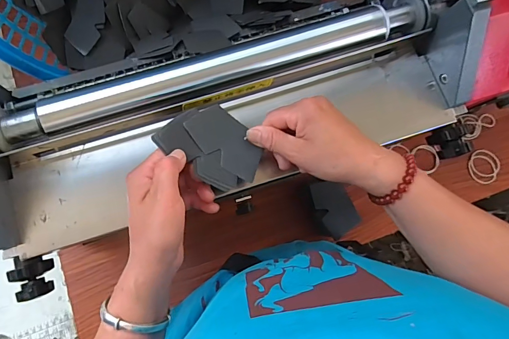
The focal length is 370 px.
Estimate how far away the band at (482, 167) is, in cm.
61.3
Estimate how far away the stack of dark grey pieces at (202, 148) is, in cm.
35.8
